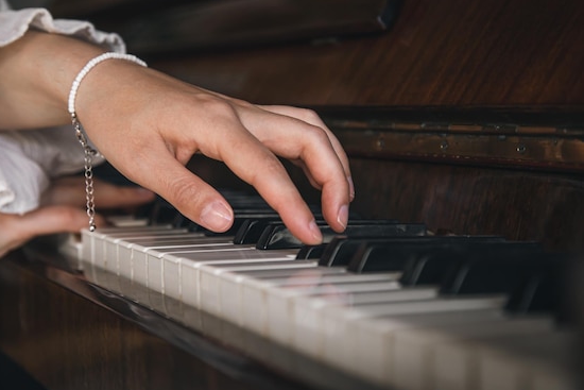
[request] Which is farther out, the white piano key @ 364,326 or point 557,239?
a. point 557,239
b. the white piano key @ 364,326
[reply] a
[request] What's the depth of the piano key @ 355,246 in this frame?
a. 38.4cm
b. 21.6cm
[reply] a
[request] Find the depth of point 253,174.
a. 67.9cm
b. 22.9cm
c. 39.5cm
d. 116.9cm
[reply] c
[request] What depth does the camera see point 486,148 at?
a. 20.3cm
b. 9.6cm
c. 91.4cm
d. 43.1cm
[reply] d
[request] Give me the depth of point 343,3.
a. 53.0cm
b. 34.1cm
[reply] a
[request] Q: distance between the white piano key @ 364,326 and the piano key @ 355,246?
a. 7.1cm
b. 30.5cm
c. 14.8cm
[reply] a
